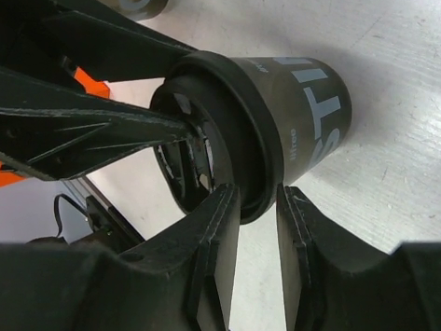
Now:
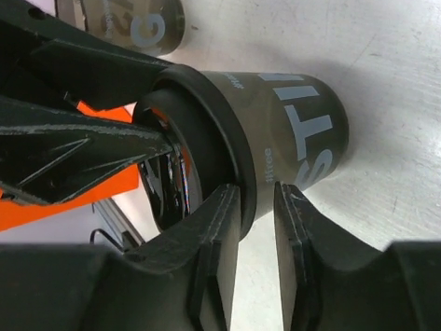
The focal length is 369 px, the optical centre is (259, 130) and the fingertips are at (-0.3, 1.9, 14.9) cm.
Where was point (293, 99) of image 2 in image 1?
[309, 81]
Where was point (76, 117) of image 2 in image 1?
[104, 102]
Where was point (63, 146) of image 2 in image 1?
[81, 127]
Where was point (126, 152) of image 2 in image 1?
[144, 136]
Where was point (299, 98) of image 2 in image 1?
[314, 80]
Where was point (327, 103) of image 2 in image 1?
[334, 83]
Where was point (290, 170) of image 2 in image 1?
[308, 149]
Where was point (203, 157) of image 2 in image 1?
[234, 145]
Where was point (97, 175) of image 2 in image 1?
[109, 156]
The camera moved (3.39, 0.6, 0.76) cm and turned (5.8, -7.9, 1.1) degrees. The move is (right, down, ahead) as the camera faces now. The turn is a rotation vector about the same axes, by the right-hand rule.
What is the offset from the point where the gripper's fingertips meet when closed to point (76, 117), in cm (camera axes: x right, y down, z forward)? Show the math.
In image 1: (104, 102)
Lens distortion: small
With the camera's turn undone = (104, 102) rotated by (-5.8, 7.9, -1.1) degrees = (161, 142)
Disparity in x = 161 - 76 = 85 px
Pixels from centre = 161 - 259 = -98 px
Depth = (focal length * move right - pixels from centre * move ahead) / disparity = (369 * 3.39 - (-98) * 0.76) / 85 = (1250.91 - (-74.48)) / 85 = 1325.39 / 85 = 15.6 cm
Right of the camera = (x - centre x) * depth / focal length = (76 - 259) * 15.6 / 369 = -7.7 cm
Down from the camera = (y - centre y) * depth / focal length = (117 - 130) * 15.6 / 369 = -0.5 cm
From the fingertips = (right, down, depth) - fingertips = (-7.7, -0.5, 15.6) - (-0.3, 1.9, 14.9) = (-7.4, -2.4, 0.7) cm
Would closing now pinch that exact spot? no
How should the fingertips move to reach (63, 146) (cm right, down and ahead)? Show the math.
In image 1: (81, 127)
Lens distortion: small
With the camera's turn undone = (81, 127) rotated by (-5.8, 7.9, -1.1) degrees = (140, 166)
Disparity in x = 140 - 63 = 77 px
Pixels from centre = 140 - 259 = -119 px
Depth = (focal length * move right - pixels from centre * move ahead) / disparity = (369 * 3.39 - (-119) * 0.76) / 77 = (1250.91 - (-90.44)) / 77 = 1341.35 / 77 = 17.4 cm
Right of the camera = (x - centre x) * depth / focal length = (63 - 259) * 17.4 / 369 = -9.2 cm
Down from the camera = (y - centre y) * depth / focal length = (146 - 130) * 17.4 / 369 = 0.8 cm
From the fingertips = (right, down, depth) - fingertips = (-9.2, 0.8, 17.4) - (-0.3, 1.9, 14.9) = (-8.9, -1.1, 2.5) cm
Would closing now pinch that exact spot? no
